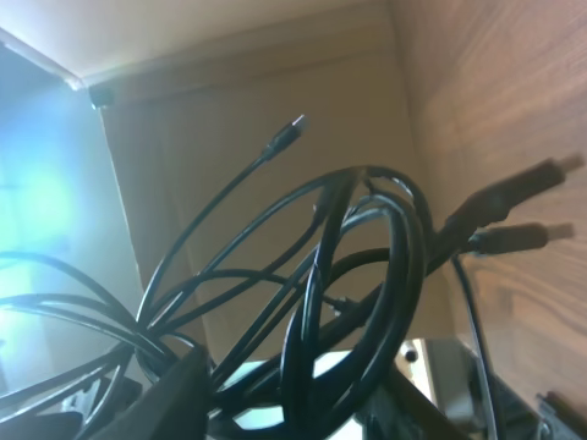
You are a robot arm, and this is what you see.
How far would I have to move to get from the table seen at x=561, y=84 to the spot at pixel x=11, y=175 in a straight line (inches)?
Estimated: 114.2 inches.
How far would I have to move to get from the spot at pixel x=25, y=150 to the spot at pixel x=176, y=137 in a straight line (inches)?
Estimated: 79.6 inches.
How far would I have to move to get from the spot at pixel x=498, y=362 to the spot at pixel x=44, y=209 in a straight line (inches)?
Estimated: 102.8 inches.
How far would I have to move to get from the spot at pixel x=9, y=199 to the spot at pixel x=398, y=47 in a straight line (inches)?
Estimated: 99.1 inches.
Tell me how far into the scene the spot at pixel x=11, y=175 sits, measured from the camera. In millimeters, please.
The spot at pixel x=11, y=175 sits about 2443 millimeters away.
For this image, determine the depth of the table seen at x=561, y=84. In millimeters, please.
Somewhere near 375 millimeters.
